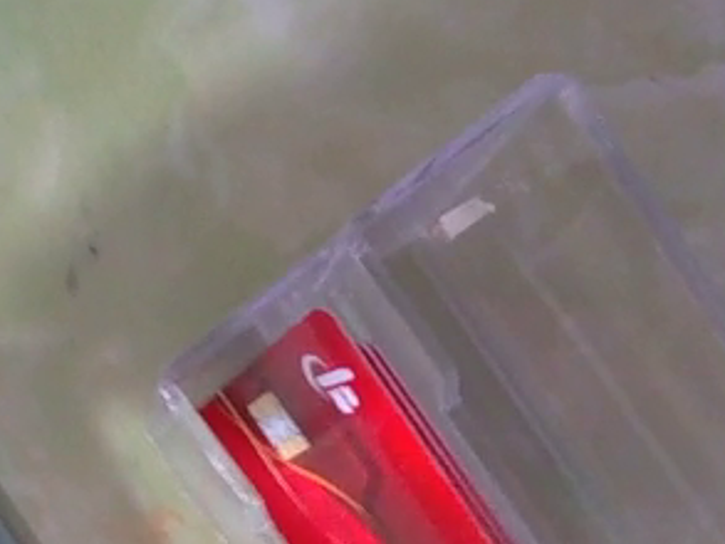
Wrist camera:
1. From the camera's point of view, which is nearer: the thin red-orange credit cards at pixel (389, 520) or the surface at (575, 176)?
It's the thin red-orange credit cards at pixel (389, 520).
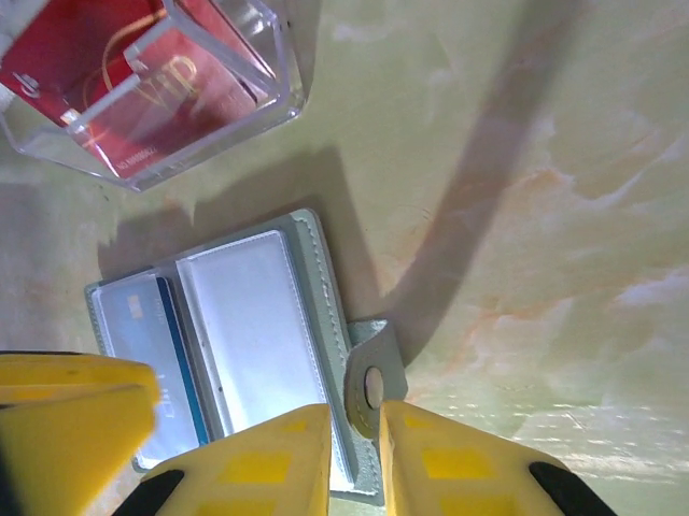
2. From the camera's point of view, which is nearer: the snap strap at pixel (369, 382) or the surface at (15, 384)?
It's the snap strap at pixel (369, 382).
